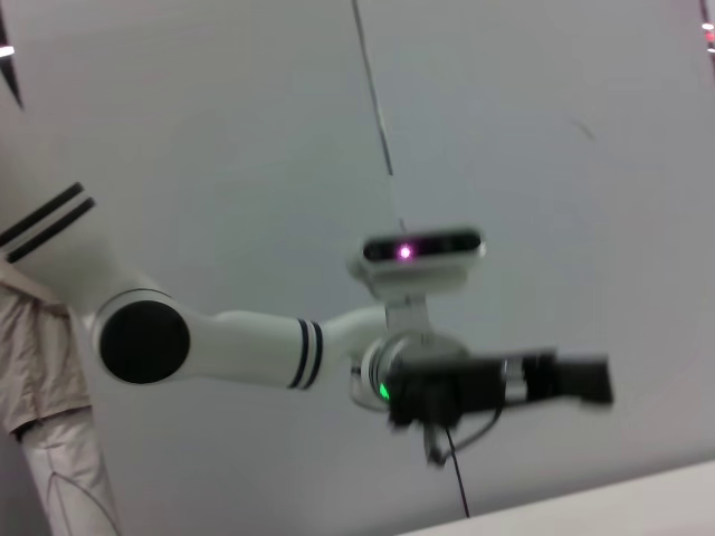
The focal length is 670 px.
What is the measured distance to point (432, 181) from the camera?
2.615 ft

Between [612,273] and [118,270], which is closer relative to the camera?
[118,270]

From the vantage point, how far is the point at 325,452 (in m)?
0.78

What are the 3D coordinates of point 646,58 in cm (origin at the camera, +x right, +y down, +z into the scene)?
(32.9, -24.7, 79.9)

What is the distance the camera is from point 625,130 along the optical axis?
80.1cm

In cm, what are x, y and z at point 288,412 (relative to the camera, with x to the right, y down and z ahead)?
(-8.7, 16.4, 77.4)

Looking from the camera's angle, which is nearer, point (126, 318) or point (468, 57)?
point (126, 318)

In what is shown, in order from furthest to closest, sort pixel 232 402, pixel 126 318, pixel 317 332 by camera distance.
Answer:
pixel 232 402
pixel 317 332
pixel 126 318

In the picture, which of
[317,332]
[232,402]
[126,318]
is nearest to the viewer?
[126,318]

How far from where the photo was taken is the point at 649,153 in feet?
2.63

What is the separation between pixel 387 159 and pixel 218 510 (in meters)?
0.45

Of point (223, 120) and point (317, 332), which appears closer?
point (317, 332)

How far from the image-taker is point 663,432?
80.8 centimetres

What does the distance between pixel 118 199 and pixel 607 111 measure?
0.58 meters

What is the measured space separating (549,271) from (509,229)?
2.69 inches

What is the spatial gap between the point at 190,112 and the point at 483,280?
15.48 inches

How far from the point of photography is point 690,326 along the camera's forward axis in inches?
31.77

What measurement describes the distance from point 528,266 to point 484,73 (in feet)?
0.77

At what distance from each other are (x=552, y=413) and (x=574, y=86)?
386 millimetres

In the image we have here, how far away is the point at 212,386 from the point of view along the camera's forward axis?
2.522 ft

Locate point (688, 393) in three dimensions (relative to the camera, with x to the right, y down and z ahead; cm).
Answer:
(38.3, 14.7, 80.8)

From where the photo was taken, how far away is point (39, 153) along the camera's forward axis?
0.45 meters

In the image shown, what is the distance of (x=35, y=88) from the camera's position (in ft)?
2.54
